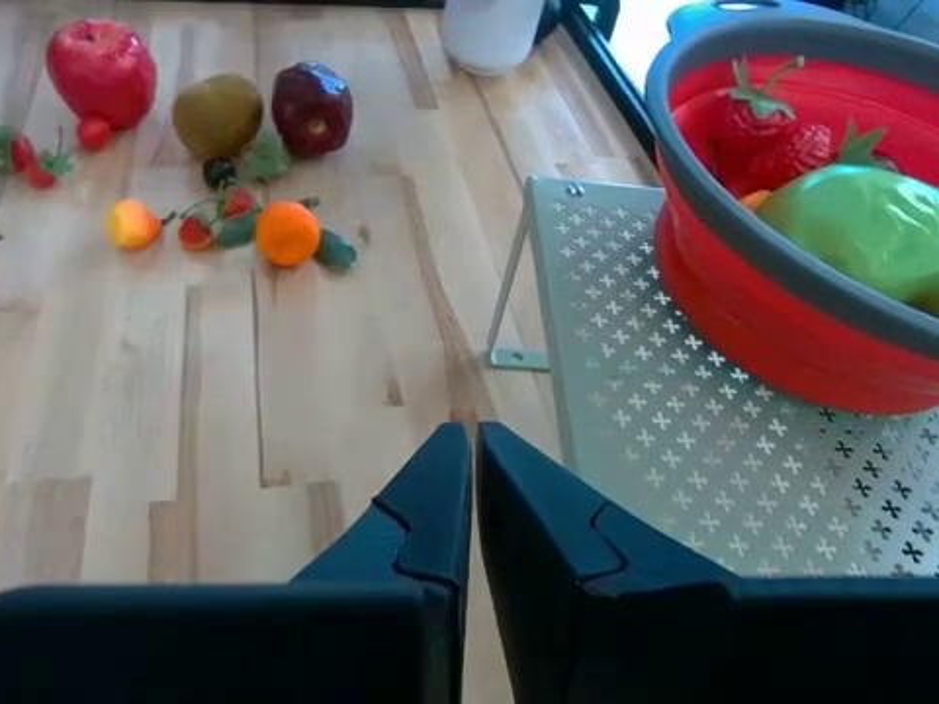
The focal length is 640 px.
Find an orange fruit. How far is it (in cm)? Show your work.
Pixel: (286, 225)
Endpoints: (255, 233), (319, 233)
Size in the image = 319 - 255 = 64 px
Real size ≈ 4.3 cm
Distance = focal length × real size / size in the image = 640 × 4.3 / 64 = 43.0 cm
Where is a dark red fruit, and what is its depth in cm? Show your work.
Pixel: (313, 104)
Endpoints: (298, 66), (327, 151)
Size in the image = √((327 - 298)² + (151 - 66)²) = 90 px
Real size ≈ 6.8 cm
Distance = focal length × real size / size in the image = 640 × 6.8 / 90 = 48.4 cm
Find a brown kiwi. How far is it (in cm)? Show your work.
Pixel: (218, 108)
Endpoints: (176, 132), (263, 103)
Size in the image = √((263 - 176)² + (132 - 103)²) = 92 px
Real size ≈ 7.0 cm
Distance = focal length × real size / size in the image = 640 × 7.0 / 92 = 48.7 cm
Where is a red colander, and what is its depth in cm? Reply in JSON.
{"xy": [830, 341], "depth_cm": 19.7}
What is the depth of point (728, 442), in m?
0.23
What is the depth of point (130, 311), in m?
0.41
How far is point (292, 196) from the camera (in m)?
0.49
